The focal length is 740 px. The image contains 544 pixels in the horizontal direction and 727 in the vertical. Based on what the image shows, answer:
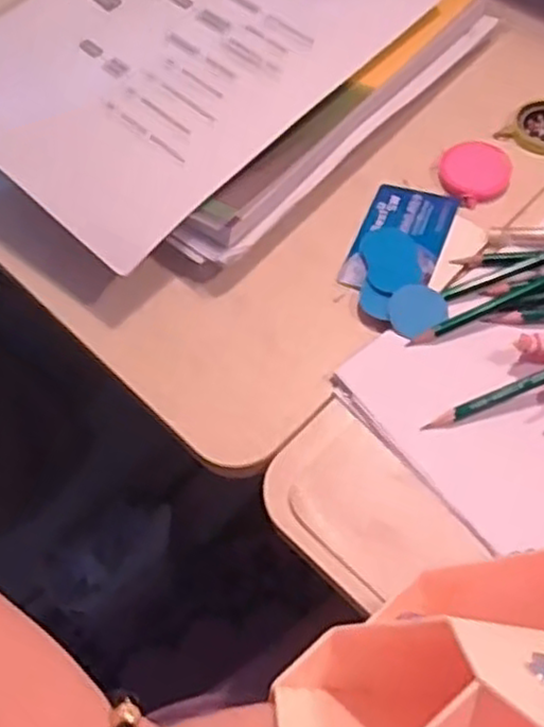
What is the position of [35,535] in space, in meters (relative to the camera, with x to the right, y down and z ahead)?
(-0.300, 0.217, 0.947)

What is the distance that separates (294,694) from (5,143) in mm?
361

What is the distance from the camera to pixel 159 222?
1.398 ft

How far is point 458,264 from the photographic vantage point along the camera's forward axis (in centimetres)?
44.5

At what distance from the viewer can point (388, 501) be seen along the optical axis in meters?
0.382

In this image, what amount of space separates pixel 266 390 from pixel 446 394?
0.101 meters

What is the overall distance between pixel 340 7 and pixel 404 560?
0.360 meters

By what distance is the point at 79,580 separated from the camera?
3.190ft

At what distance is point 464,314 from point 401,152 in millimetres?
138

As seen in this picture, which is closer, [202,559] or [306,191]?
[306,191]

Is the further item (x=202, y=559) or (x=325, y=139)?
(x=202, y=559)

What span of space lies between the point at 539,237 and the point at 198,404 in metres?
0.227

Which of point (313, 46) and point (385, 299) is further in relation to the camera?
point (313, 46)

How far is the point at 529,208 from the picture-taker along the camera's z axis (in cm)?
46.7

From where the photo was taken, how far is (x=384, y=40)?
47.6cm

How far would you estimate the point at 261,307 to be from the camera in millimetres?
452

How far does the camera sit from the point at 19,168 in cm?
44.6

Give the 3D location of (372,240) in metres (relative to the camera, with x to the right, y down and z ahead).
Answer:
(0.063, -0.078, 0.460)

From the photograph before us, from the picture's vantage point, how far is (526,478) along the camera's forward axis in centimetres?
38.5

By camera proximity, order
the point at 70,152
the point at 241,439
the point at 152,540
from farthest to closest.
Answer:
the point at 152,540 > the point at 70,152 > the point at 241,439

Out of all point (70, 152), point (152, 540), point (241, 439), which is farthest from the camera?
point (152, 540)

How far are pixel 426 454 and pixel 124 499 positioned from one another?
71.2cm

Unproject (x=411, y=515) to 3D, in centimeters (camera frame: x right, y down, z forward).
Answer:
(7.1, 7.7, 37.6)
